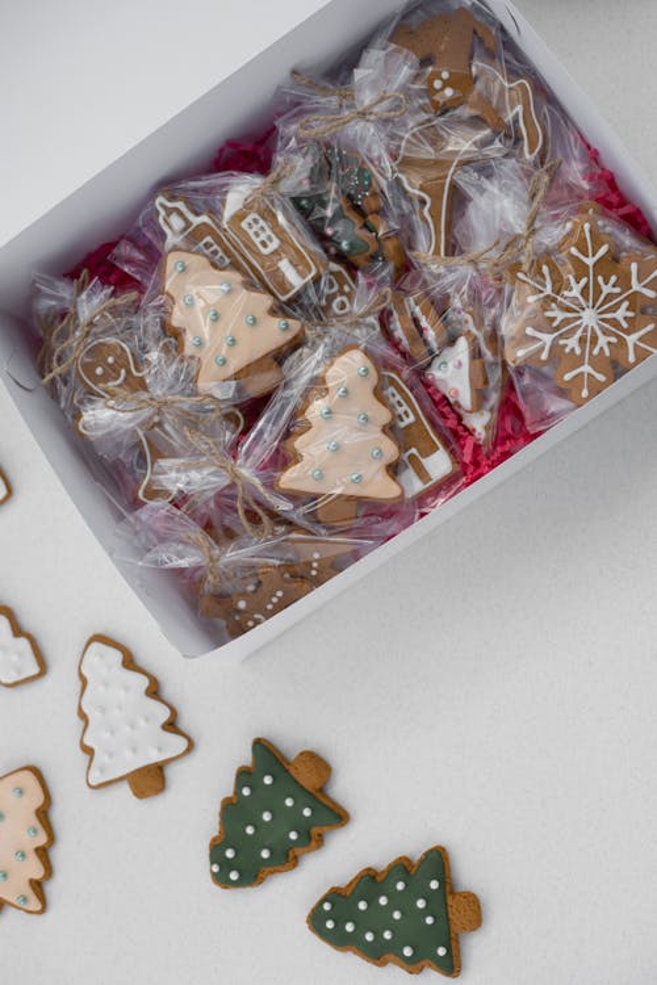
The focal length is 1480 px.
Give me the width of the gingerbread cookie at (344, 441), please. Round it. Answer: 2 inches.
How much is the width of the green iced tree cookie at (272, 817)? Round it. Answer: 2 inches.
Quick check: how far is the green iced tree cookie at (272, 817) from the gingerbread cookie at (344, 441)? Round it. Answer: 9 inches.
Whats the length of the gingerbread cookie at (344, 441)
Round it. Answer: 4 inches.
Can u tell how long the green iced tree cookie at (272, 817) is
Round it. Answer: 4 inches.
